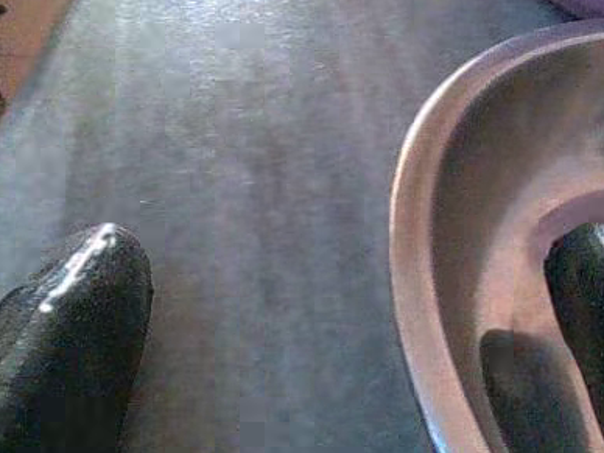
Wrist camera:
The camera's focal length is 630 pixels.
What's the depth of the spot at pixel (229, 371) in this frame? In centimeters, please. Answer in a sentence.
=> I'd estimate 9.6 centimetres.
Would you say the spot at pixel (425, 210) lies more than 20 centimetres from where the camera is?
=> no
Estimate how far from the lens the spot at pixel (131, 340) is. In centimeters, please. Tell me briefly.
=> Looks like 9.1 centimetres.
Distance between the spot at pixel (477, 279) and the spot at pixel (425, 210) please
In centimeters, please. Tell me briefly.
=> About 2.6 centimetres.
How do the spot at pixel (533, 288) and the spot at pixel (44, 81) compare, which is closer to the camera? Answer in a sentence.
=> It's the spot at pixel (533, 288).
